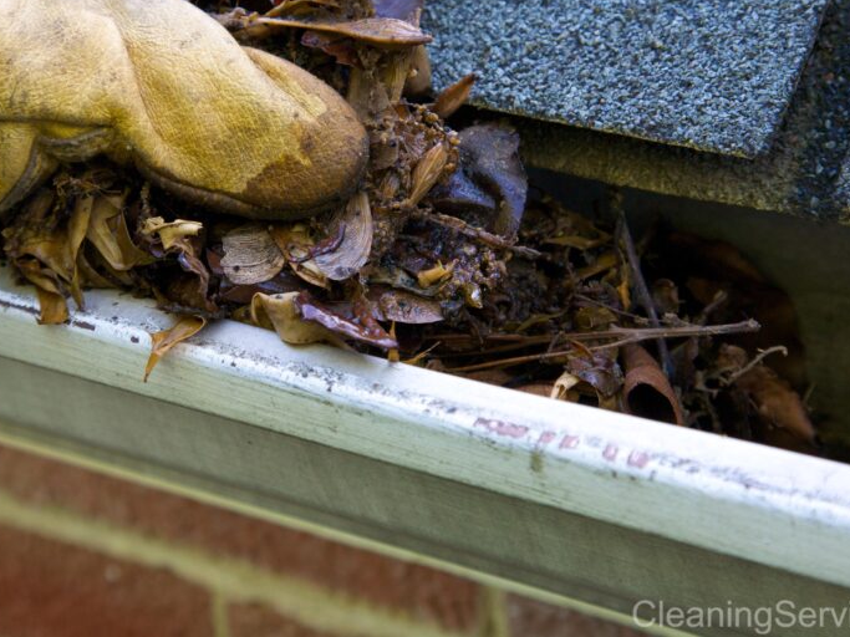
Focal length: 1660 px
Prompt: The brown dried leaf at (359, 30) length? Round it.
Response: About 2 in.

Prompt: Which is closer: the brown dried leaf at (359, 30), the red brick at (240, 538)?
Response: The brown dried leaf.

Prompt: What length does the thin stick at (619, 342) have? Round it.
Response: About 4 in.

